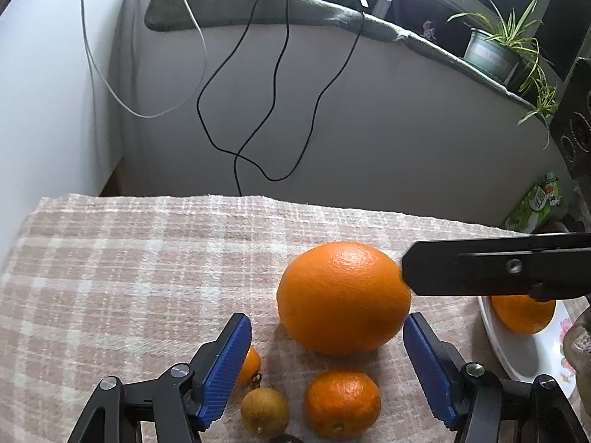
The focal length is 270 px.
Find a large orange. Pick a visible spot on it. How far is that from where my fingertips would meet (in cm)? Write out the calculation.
Where the fingertips would meet: pixel (326, 316), depth ≈ 13.1 cm
Large orange: pixel (343, 298), depth ≈ 12.4 cm
Ahead = object depth - fingertip depth = 12.4 - 13.1 = -0.7 cm
Right of the fingertips ≈ 0.8 cm
Down from the fingertips ≈ -1.1 cm
Straight-line distance = √(ahead² + right² + down²) = √((-0.7)² + 0.8² + (-1.1)²) = 1.5 cm
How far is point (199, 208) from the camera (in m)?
0.20
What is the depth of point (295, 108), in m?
0.42
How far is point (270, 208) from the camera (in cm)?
22.8
